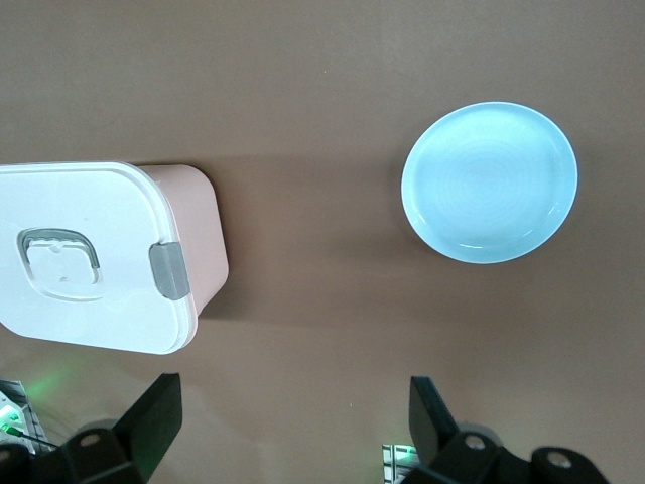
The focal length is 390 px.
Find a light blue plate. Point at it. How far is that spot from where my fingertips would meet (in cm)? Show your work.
Where the fingertips would meet: at (299, 385), depth: about 16.4 cm
Light blue plate: at (489, 186), depth: about 44.6 cm
Ahead = object depth - fingertip depth = 44.6 - 16.4 = 28.2 cm
Right of the fingertips: about 19.9 cm
Down from the fingertips: about -12.6 cm
Straight-line distance = sqrt(ahead^2 + right^2 + down^2) = sqrt(28.2^2 + 19.9^2 + (-12.6)^2) = 36.7 cm
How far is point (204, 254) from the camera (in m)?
0.500
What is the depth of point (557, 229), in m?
0.445
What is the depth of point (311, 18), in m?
0.437
